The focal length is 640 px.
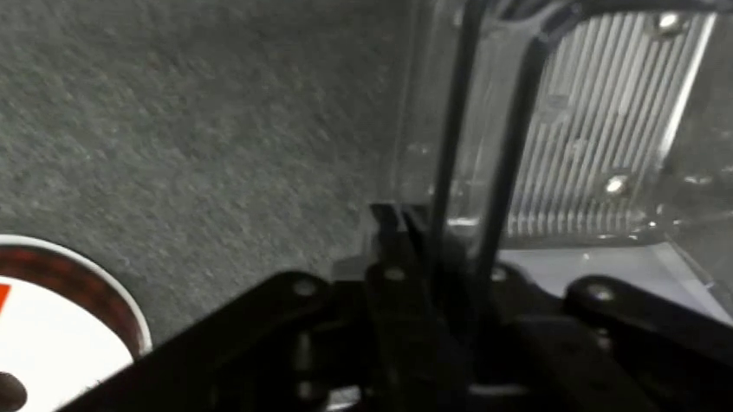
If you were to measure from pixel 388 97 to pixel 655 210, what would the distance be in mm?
103

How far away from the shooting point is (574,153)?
0.220 m

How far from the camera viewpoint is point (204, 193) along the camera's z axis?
22.2cm

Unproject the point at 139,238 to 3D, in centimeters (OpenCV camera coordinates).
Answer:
(-8.3, 1.2, 22.7)

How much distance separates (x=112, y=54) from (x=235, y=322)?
12.6 cm

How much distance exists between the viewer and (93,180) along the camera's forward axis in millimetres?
213

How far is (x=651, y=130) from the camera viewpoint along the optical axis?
22.1 cm

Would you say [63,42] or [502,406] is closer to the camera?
[502,406]

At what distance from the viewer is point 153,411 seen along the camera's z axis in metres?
0.086

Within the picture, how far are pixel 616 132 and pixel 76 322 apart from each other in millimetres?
192

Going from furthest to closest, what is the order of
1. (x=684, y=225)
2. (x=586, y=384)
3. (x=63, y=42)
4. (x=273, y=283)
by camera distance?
(x=684, y=225) → (x=63, y=42) → (x=273, y=283) → (x=586, y=384)

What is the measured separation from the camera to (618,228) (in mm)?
235

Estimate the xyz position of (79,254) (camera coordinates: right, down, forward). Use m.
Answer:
(-0.106, 0.018, 0.226)

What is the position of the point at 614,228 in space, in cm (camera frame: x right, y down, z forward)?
(8.6, 0.7, 23.5)

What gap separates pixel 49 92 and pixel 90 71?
16 mm

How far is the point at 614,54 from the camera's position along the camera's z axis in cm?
20.5

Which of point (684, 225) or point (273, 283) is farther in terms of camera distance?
point (684, 225)

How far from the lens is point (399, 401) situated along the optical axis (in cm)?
8.6

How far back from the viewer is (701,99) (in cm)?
21.9

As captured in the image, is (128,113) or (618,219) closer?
(128,113)

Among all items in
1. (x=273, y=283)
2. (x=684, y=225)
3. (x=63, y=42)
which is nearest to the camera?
(x=273, y=283)

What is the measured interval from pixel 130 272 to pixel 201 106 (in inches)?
2.85

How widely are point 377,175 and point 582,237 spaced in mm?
75
